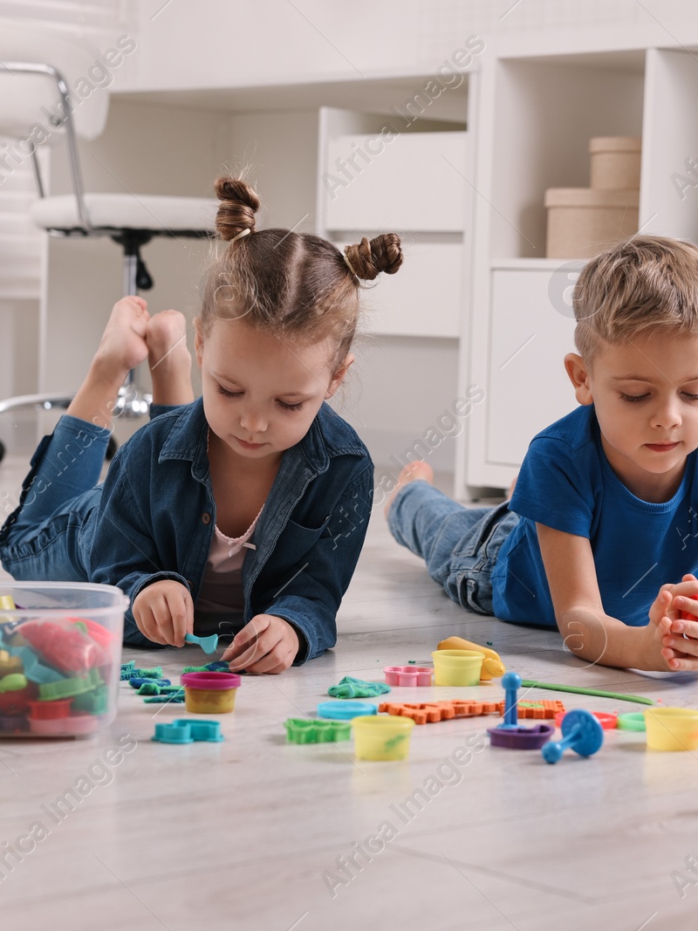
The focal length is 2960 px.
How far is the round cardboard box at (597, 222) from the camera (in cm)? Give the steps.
Edges: (546, 224), (637, 224)
Real size across the view ≈ 14.8 cm
Size in pixels = 637 - 546 = 91 px
Depth = focal length × real size / size in pixels = 2960 × 14.8 / 91 = 481.4 cm
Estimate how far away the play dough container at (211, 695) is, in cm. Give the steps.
Edges: (181, 682), (240, 682)
Real size across the view ≈ 5.6 cm
Size in pixels = 240 - 181 = 59 px
Depth = focal length × real size / size in pixels = 2960 × 5.6 / 59 = 280.9 cm
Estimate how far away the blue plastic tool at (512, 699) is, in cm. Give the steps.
Edges: (509, 670), (509, 727)
Real size across the view ≈ 5.4 cm
Size in pixels = 727 - 670 = 57 px
Depth = focal length × real size / size in pixels = 2960 × 5.4 / 57 = 280.4 cm
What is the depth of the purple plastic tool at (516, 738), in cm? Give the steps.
Edges: (487, 733), (554, 732)
Real size across the view ≈ 6.2 cm
Size in pixels = √((554 - 487)² + (733 - 732)²) = 67 px
Depth = focal length × real size / size in pixels = 2960 × 6.2 / 67 = 273.9 cm
